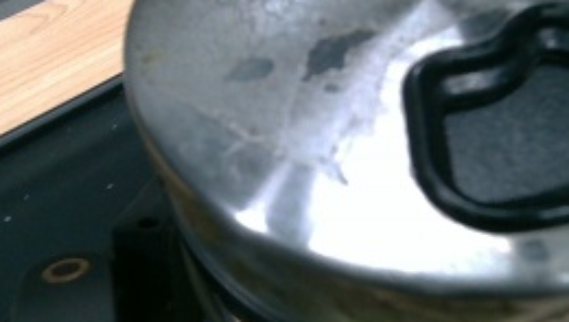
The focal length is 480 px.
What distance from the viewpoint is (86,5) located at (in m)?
0.28

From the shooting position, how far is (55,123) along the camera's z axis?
0.21m

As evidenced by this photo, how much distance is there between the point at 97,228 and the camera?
0.596ft

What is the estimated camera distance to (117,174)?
0.639 feet

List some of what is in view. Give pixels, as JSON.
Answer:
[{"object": "metal-lidded jar", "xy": [425, 132]}]

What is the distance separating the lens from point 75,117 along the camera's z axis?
214mm

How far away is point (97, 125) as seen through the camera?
0.691ft

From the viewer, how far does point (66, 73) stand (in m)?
0.25
